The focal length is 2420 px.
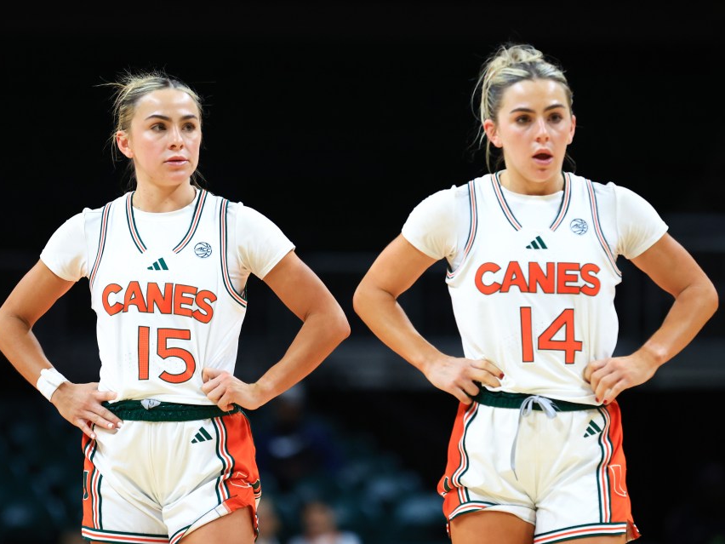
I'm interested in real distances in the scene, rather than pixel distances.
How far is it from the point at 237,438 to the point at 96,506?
52cm

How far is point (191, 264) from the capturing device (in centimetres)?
794

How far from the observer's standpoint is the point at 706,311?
799 cm

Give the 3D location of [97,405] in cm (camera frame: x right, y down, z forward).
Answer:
(-87, 44, 792)

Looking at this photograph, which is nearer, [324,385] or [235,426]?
[235,426]

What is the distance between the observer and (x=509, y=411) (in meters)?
7.78

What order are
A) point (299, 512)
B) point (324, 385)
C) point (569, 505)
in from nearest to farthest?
point (569, 505) → point (299, 512) → point (324, 385)

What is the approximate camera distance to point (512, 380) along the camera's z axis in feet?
25.5

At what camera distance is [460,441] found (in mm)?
7909

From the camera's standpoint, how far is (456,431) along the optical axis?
799cm

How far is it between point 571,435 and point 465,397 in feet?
1.38

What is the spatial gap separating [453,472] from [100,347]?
1.24 meters

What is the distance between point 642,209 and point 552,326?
0.56 m

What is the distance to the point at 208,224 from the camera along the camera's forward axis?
812 centimetres

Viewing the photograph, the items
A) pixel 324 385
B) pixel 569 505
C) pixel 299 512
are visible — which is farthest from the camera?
pixel 324 385

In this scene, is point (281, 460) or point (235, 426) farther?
point (281, 460)

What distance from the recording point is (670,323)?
8.04 metres

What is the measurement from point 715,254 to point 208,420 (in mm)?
14136

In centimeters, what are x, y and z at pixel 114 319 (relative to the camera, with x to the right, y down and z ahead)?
(-81, 16, 790)

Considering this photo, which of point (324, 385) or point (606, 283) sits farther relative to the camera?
point (324, 385)

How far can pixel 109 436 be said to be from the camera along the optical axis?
25.9 ft

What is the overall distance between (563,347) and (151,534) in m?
1.44

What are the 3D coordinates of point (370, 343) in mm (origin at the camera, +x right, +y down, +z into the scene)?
(82, 725, 24517)
